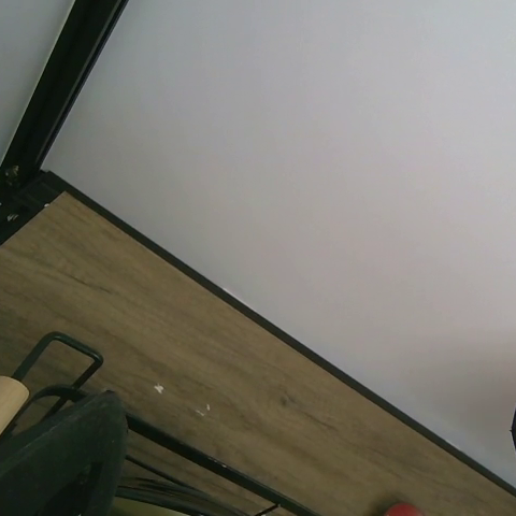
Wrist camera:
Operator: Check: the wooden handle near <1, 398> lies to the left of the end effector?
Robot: yes
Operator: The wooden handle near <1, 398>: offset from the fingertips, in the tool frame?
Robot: left 14.5cm, down 6.5cm, forward 7.5cm
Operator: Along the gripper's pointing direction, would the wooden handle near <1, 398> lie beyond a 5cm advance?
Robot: yes
